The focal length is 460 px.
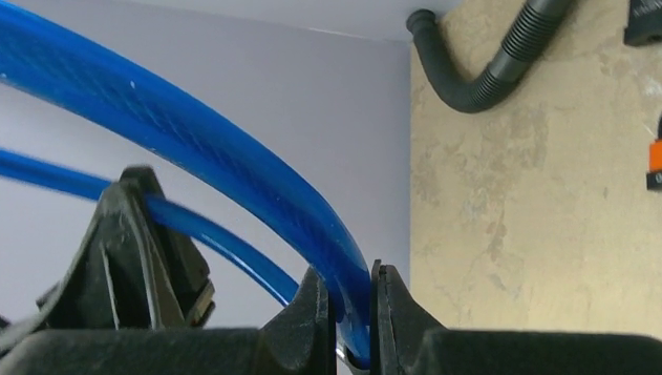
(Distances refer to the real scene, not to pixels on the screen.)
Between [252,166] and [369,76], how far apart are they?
879 mm

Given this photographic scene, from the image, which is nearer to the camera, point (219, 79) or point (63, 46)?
point (63, 46)

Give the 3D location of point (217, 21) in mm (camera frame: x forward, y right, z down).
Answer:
(867, -214, -315)

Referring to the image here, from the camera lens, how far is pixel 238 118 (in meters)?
0.865

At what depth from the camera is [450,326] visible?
2.410ft

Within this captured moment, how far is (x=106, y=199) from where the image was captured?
220 millimetres

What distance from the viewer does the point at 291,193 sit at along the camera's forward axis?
0.093 meters

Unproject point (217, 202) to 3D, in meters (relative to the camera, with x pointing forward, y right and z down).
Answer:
(0.837, -0.202, 0.026)

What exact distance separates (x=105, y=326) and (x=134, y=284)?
0.032m

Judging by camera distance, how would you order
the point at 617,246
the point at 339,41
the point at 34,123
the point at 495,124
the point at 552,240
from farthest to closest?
the point at 339,41, the point at 34,123, the point at 495,124, the point at 552,240, the point at 617,246

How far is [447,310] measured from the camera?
746mm

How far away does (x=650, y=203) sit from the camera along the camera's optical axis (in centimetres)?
39.2

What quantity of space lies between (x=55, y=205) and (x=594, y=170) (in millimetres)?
810

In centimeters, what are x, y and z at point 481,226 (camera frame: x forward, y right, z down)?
(65.5, 22.0, 5.7)

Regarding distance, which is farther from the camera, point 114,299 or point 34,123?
point 34,123

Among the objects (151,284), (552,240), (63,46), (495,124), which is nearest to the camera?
(63,46)

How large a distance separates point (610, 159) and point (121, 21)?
811mm

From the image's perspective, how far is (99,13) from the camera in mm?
821

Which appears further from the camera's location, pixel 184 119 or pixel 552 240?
pixel 552 240

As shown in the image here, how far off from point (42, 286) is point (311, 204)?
0.843 meters

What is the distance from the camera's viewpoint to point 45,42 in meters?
0.070

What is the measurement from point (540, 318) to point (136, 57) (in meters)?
0.774

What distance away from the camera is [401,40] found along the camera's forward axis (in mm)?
939
